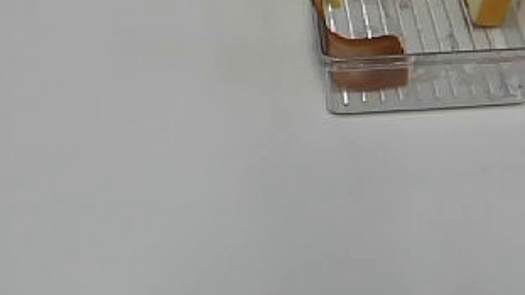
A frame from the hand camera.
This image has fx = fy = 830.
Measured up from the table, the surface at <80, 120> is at 0 inches.
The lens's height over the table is 14 inches.
